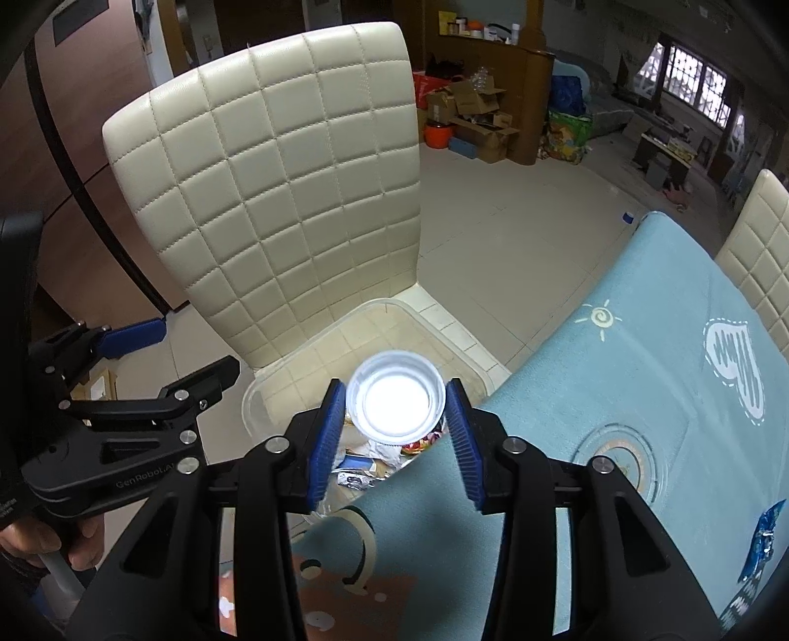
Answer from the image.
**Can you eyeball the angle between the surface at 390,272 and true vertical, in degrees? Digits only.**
4

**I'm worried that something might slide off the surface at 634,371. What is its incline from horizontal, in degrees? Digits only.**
0

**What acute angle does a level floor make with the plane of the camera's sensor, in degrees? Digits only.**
36

